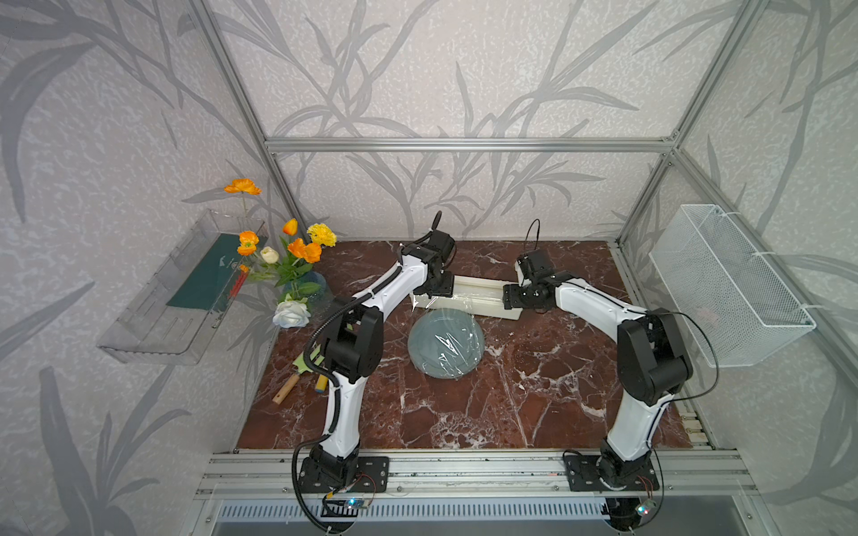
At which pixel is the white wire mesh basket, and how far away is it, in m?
(744, 318), 0.619 m
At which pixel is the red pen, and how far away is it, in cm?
(240, 281), 70.8 cm
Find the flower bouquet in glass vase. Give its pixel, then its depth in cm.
(294, 271), 85.4 cm
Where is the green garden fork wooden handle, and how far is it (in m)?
(291, 382), 0.880 m
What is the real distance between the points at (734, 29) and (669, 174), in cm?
37.1
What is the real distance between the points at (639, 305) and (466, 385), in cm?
64.0
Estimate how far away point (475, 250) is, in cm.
120.6
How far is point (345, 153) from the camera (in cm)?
100.1
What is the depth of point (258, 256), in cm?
76.2
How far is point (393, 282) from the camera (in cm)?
62.1
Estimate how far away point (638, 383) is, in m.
0.508
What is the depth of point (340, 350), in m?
0.559
